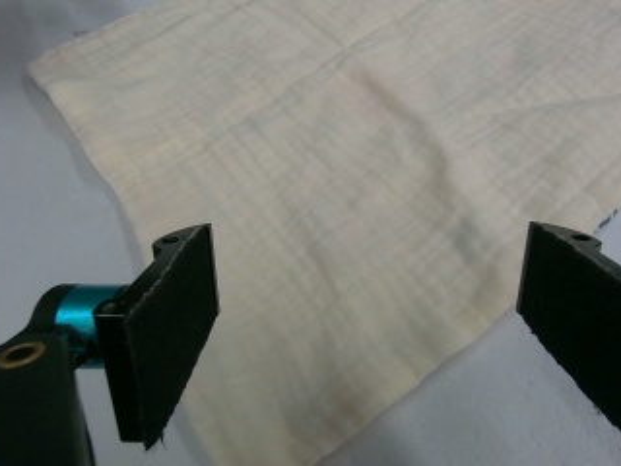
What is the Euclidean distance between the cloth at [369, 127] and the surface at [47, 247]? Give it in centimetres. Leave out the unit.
16
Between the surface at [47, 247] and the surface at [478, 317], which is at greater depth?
surface at [47, 247]
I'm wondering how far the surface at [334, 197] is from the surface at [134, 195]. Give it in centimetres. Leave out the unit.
9
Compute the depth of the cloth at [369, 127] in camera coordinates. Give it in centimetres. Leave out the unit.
20
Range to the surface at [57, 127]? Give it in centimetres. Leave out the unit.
23
